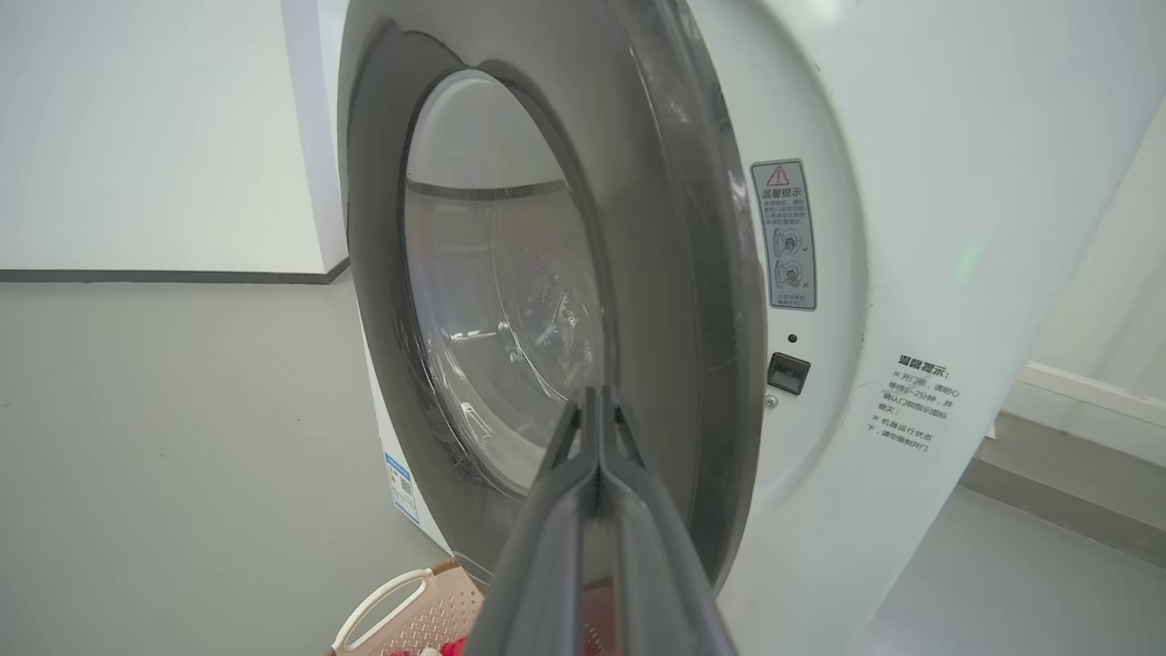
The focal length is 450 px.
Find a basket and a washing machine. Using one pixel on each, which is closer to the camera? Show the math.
Basket: pixel (431, 620), depth ≈ 47.1 cm
Washing machine: pixel (731, 206), depth ≈ 13.7 cm
Comparison: 13.7 < 47.1
Answer: washing machine
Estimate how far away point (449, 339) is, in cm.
45.3
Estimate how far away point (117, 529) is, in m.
0.616
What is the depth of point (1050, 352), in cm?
76.1
